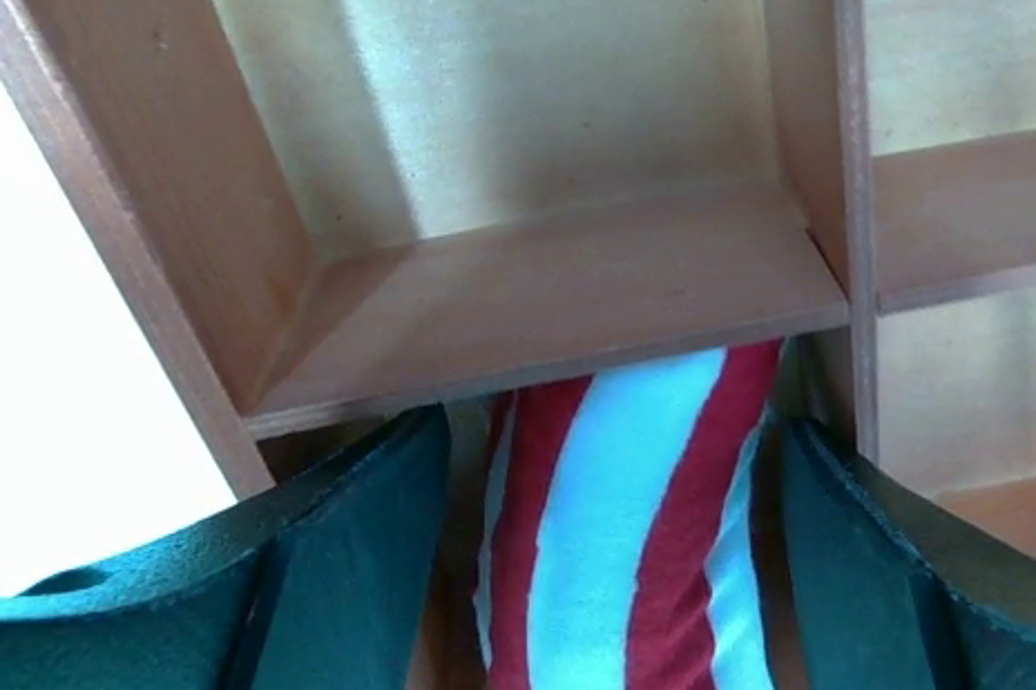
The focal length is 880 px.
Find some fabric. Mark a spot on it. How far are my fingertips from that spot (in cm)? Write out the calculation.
Where the fingertips would meet: pixel (611, 429), depth ≈ 14.9 cm
Fabric: pixel (617, 588), depth ≈ 13.6 cm
Ahead = object depth − fingertip depth = 13.6 − 14.9 = -1.3 cm
Right of the fingertips ≈ 0.1 cm
Down from the fingertips ≈ 2.3 cm
Straight-line distance = √(ahead² + right² + down²) = √((-1.3)² + 0.1² + 2.3²) = 2.6 cm
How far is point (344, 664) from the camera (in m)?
0.10
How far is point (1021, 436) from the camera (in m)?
0.19
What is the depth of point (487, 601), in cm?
14.9
